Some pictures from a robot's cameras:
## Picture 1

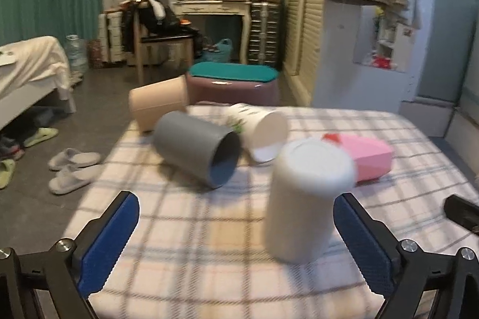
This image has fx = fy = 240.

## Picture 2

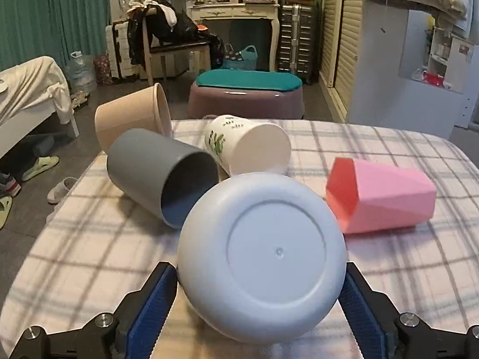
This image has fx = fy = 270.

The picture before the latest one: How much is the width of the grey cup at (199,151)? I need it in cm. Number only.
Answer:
6.6
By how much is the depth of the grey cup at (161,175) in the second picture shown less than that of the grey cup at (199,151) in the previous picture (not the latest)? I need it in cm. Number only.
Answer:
6.3
